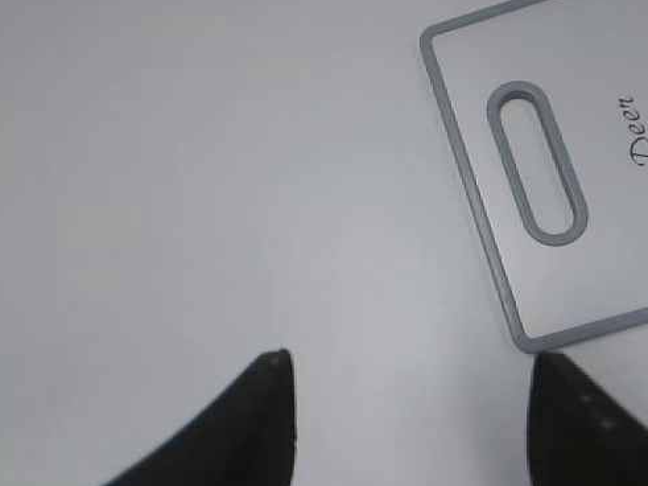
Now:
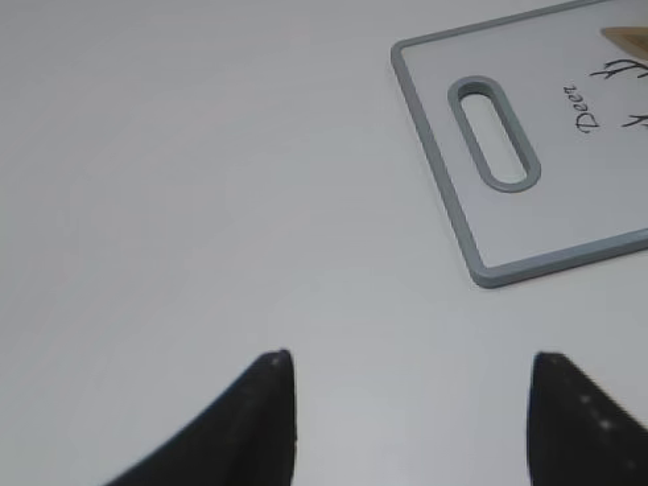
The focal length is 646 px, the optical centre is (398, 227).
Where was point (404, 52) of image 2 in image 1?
[435, 41]
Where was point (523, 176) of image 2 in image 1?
[569, 224]
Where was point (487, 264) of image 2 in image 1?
[529, 334]
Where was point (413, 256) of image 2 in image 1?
[456, 317]
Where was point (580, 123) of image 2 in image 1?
[634, 152]
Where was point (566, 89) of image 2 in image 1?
[622, 101]
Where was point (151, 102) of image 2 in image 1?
[164, 113]
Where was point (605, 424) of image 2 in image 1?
on the gripper
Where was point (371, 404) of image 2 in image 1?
[423, 476]
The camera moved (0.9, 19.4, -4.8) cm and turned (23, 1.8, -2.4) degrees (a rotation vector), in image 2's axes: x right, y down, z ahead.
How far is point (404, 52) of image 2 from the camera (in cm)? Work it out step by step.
Same point in image 1: (435, 41)
Lens distortion: small
Corrected for the turn = (435, 41) rotated by (-23, -1.8, 2.4) degrees = (416, 307)
Shift in y = 307 - 52 = 255 px
Pixels from centre = 307 - 227 = 80 px
Depth = (focal length * move down - pixels from centre * move ahead) / shift = (646 * 19.4 - 80 * (-4.8)) / 255 = (12532.4 - (-384)) / 255 = 12916.4 / 255 = 50.7 cm
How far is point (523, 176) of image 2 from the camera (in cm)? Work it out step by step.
Same point in image 1: (569, 224)
Lens distortion: small
Corrected for the turn = (569, 224) rotated by (-23, -1.8, 2.4) degrees = (555, 504)
Shift in y = 504 - 176 = 328 px
Pixels from centre = 504 - 227 = 277 px
Depth = (focal length * move down - pixels from centre * move ahead) / shift = (646 * 19.4 - 277 * (-4.8)) / 328 = (12532.4 - (-1329.6)) / 328 = 13862 / 328 = 42.3 cm
